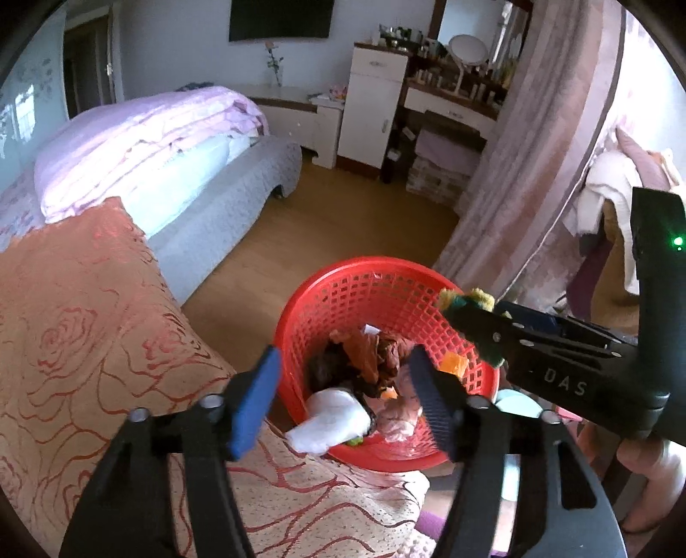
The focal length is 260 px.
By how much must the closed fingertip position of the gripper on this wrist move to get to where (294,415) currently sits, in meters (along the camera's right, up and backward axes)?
(-0.035, -0.058, -0.042)

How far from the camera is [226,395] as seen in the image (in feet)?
0.251

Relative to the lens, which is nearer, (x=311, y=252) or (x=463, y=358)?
(x=463, y=358)

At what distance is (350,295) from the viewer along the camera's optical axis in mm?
295

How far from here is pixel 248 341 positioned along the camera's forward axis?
791 millimetres

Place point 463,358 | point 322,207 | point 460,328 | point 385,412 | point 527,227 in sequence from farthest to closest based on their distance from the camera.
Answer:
point 322,207 → point 527,227 → point 385,412 → point 463,358 → point 460,328

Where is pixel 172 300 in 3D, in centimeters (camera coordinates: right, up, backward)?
(-14.6, -1.2, -19.3)

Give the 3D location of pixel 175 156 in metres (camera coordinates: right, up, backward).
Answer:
(-0.517, 0.399, -0.625)

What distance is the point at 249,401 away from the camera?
0.075 m

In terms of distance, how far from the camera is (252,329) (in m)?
0.816

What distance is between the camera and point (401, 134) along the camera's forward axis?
1.384 meters

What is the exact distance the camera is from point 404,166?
4.690ft

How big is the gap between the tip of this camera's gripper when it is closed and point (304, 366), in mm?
166

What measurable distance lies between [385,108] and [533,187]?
0.975m

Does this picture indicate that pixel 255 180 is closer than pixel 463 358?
No

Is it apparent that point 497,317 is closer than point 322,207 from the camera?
Yes

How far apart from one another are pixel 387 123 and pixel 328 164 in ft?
1.518

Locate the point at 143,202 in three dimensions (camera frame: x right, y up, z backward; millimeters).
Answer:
(-571, 239, -572)

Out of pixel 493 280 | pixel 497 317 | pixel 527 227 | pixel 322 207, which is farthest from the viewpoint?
pixel 322 207

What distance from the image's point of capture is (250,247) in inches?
39.89

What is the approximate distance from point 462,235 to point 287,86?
5.643 feet

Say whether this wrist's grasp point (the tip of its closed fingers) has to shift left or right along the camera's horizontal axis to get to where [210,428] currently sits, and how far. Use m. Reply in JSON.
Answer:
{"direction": "left", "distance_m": 0.036}

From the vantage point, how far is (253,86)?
1556 millimetres

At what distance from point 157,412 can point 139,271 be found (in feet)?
0.412

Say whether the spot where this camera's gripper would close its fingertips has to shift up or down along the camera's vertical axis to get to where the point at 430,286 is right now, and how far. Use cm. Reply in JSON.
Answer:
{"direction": "up", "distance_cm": 3.4}

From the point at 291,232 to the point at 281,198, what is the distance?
26.2 cm

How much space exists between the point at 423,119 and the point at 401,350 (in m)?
1.524
